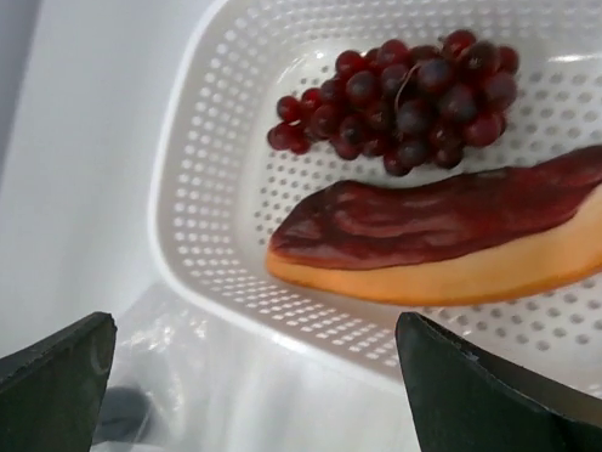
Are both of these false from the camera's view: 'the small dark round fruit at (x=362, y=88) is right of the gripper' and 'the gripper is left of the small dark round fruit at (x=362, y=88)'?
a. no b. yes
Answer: a
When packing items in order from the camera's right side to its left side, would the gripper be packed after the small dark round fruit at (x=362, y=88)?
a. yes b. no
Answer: a
